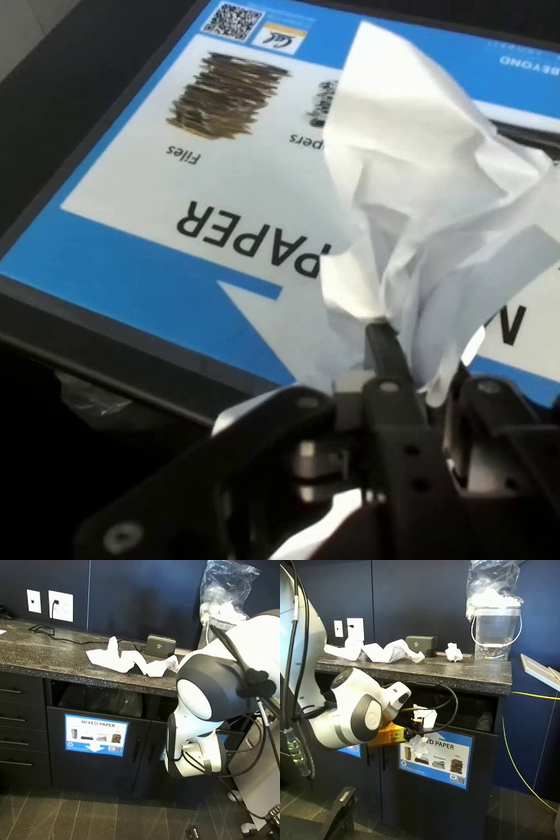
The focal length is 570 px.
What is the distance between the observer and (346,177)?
169 millimetres

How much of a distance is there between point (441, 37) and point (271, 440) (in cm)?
26.8

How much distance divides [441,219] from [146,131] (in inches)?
6.87

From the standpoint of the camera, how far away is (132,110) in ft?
0.95

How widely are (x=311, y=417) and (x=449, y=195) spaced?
81 millimetres

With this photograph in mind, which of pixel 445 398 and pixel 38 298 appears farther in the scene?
pixel 38 298

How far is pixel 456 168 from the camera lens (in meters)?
0.16

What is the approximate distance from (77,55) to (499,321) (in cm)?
25.8

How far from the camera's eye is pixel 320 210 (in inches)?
9.70

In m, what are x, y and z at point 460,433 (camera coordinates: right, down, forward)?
(0.041, 0.035, 0.129)

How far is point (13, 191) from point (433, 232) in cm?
20.0

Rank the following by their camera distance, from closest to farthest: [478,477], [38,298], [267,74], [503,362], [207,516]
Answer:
[207,516] < [478,477] < [503,362] < [38,298] < [267,74]

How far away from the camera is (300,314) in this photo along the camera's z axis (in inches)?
8.71

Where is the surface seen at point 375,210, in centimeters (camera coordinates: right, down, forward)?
(2.8, -2.0, 16.4)

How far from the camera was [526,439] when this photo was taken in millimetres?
98

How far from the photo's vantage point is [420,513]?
8.0 cm

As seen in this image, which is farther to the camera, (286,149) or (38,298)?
(286,149)

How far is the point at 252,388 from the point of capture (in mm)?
207

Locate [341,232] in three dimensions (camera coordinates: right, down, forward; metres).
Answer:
(0.026, -0.020, 0.239)

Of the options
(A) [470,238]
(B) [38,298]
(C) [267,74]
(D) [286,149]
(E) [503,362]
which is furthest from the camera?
(C) [267,74]

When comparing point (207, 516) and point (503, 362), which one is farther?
point (503, 362)

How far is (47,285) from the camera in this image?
239mm

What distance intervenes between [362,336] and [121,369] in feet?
0.33
